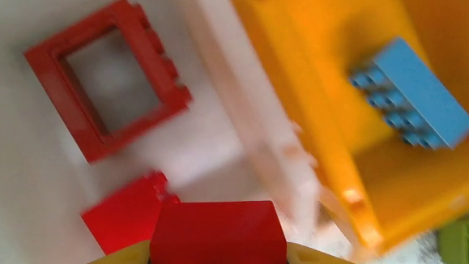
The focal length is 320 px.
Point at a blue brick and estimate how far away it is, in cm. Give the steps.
Location: (399, 85)
Edge pixels: (375, 57), (453, 148)
Span in pixels = √((453 − 375)² + (148 − 57)²) = 120 px
Physical span ≈ 6.5 cm
Depth = focal length × physical span ÷ span in pixels = 320 × 6.5 ÷ 120 = 17.3 cm
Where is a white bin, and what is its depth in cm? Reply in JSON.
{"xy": [23, 180], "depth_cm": 13.7}
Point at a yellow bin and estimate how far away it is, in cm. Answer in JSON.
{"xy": [318, 9], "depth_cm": 18.9}
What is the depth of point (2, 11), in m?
0.142
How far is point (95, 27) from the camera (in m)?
0.154
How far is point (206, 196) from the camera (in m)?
0.193
